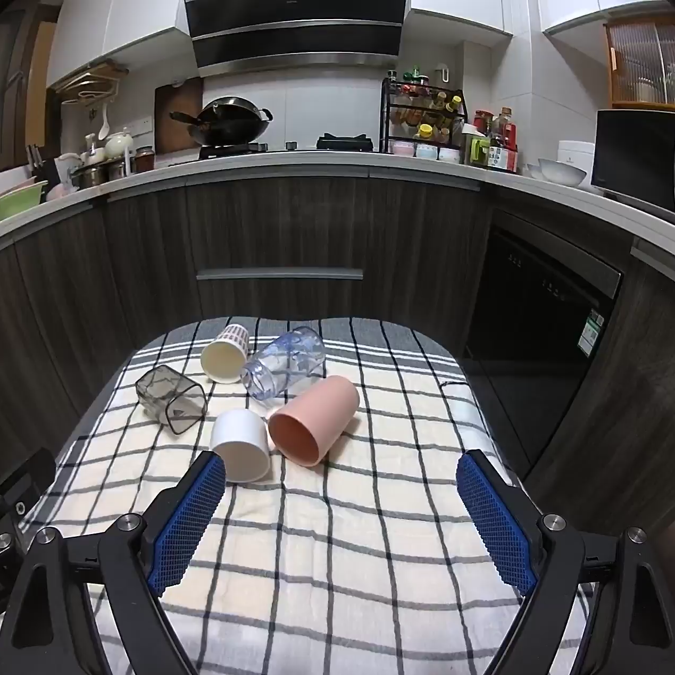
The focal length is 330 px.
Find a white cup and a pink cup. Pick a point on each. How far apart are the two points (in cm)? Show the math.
White cup: at (239, 433), depth ≈ 32.8 cm
Pink cup: at (307, 426), depth ≈ 33.8 cm
Difference in the image plane ≈ 7.2 cm
Depth difference = 33.8 - 32.8 = 1.0 cm
Total distance = √(difference in the image plane² + depth difference²) = √(7.2² + 1.0²) = 7.3 cm
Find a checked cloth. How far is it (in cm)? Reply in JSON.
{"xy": [351, 572], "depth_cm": 26.8}
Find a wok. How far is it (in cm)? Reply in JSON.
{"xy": [227, 121], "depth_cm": 89.5}
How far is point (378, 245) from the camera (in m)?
1.021
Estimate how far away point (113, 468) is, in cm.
34.0
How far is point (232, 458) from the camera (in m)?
0.327
